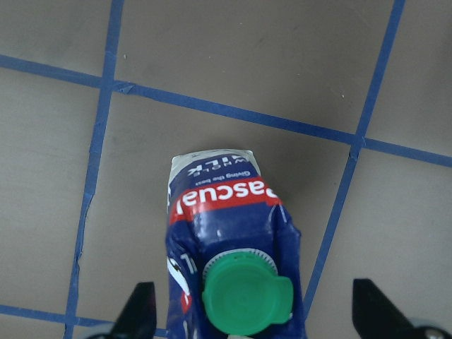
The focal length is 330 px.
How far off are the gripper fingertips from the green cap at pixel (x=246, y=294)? approx. 0.035 m
